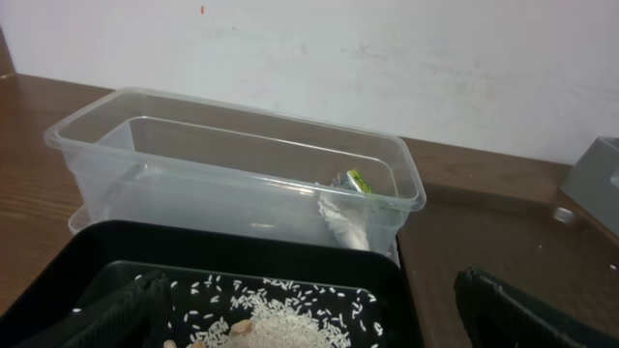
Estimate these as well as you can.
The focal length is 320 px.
Q: How far would my fingertips travel in a straight line to get to the black tray @ <119, 249> (meters)?
A: 0.242
